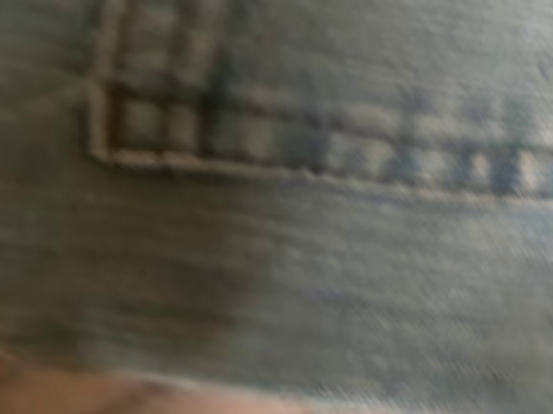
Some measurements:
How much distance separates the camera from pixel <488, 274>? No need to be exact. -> The z-distance from the camera to pixel <488, 274> is 4 inches.
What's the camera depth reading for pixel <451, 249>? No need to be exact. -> Pixel <451, 249> lies at roughly 4 inches from the camera.
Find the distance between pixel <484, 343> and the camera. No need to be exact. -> Pixel <484, 343> lies at roughly 4 inches from the camera.
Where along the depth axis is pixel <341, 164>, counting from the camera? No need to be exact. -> Pixel <341, 164> has a depth from the camera of 4 inches.
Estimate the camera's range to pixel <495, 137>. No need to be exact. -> Looking through the camera, pixel <495, 137> is about 4 inches away.
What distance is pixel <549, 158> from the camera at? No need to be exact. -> Measured from the camera, pixel <549, 158> is 4 inches away.
